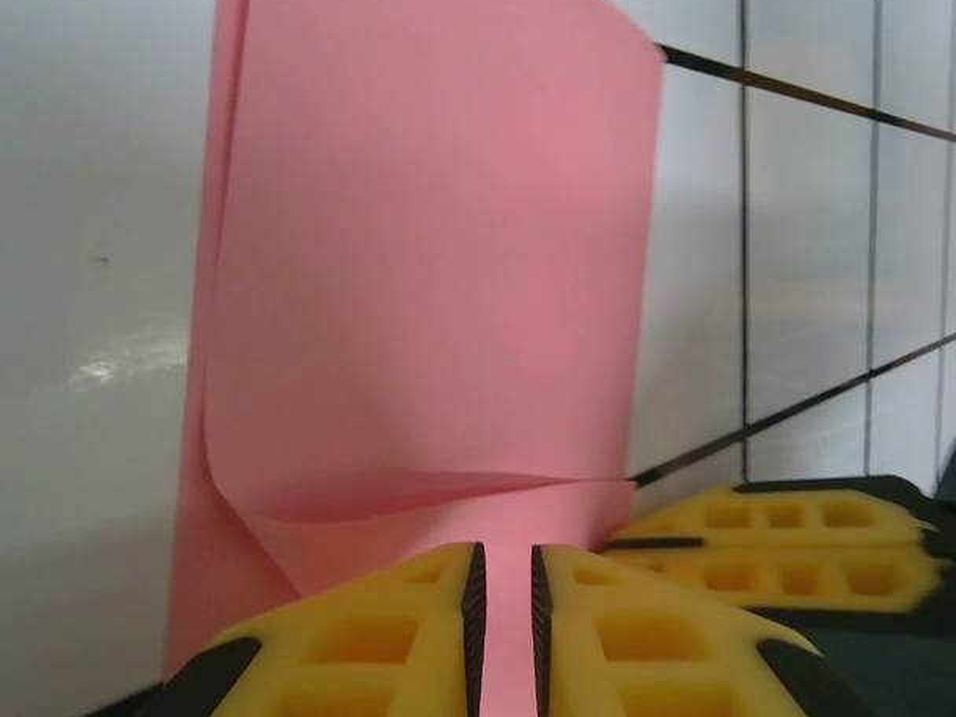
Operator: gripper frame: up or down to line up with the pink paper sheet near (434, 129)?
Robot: Go up.
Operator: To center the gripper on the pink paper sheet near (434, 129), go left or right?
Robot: I'd say left.
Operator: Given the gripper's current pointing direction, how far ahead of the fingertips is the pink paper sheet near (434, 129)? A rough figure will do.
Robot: 0.04 metres along the approach axis.
